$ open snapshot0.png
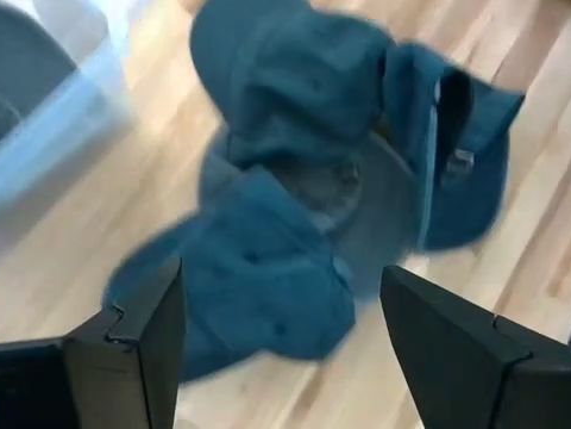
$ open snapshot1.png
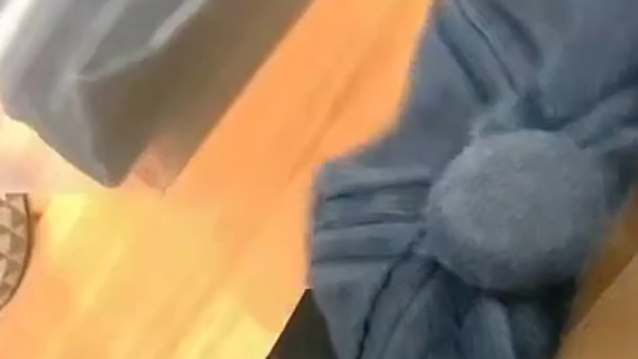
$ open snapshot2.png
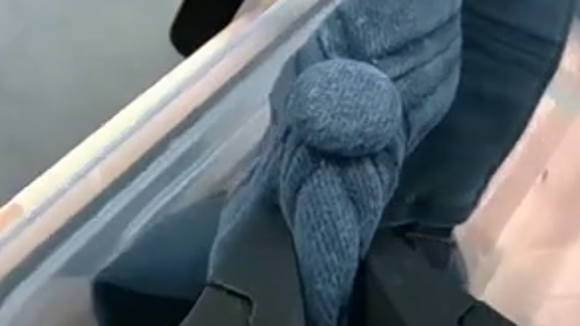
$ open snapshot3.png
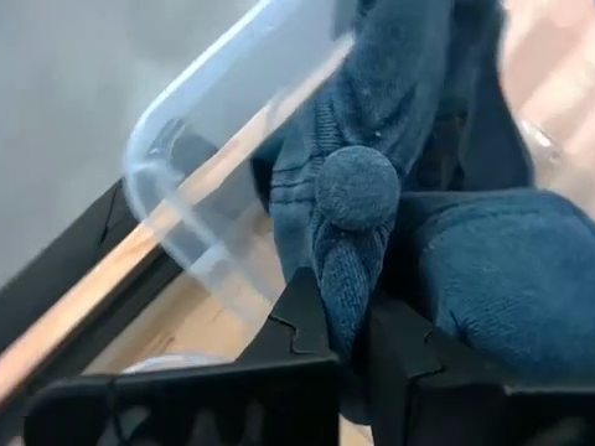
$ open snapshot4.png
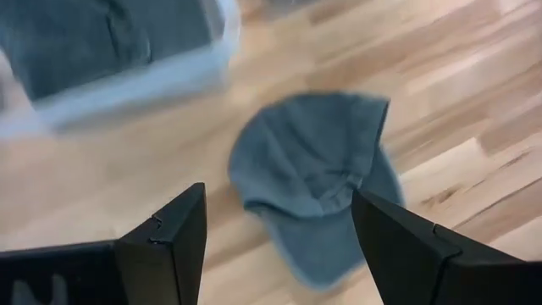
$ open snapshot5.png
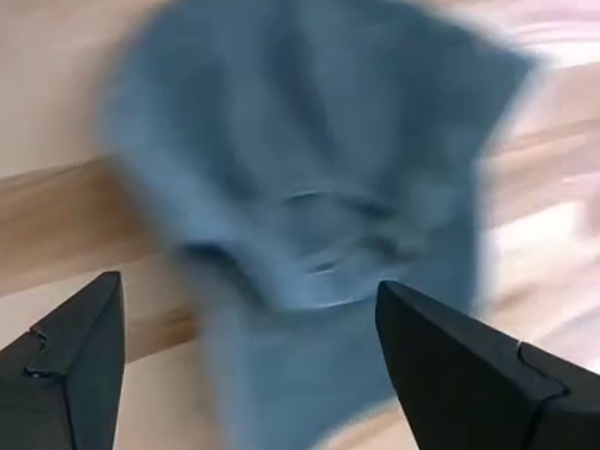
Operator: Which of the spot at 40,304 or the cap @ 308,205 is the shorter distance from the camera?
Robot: spot at 40,304
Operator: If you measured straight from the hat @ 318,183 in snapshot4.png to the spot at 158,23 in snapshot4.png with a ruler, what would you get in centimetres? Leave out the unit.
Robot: 27.2
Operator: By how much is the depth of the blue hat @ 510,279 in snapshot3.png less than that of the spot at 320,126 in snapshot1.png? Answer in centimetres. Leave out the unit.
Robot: 23.8
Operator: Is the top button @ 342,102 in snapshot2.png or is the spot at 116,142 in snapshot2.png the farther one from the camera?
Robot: spot at 116,142 in snapshot2.png
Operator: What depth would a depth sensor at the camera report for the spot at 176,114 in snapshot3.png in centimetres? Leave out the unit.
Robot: 14.7
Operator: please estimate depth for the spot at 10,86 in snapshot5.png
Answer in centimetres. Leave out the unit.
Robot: 17.0
